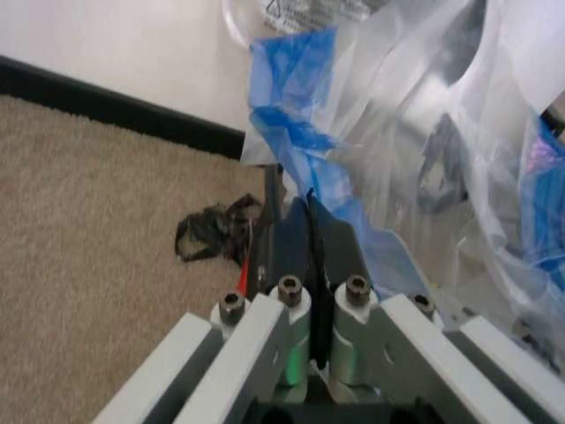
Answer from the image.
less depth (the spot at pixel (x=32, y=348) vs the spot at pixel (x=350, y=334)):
The spot at pixel (x=350, y=334)
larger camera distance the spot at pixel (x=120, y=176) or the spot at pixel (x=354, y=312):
The spot at pixel (x=120, y=176)
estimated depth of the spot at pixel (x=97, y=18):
379 millimeters
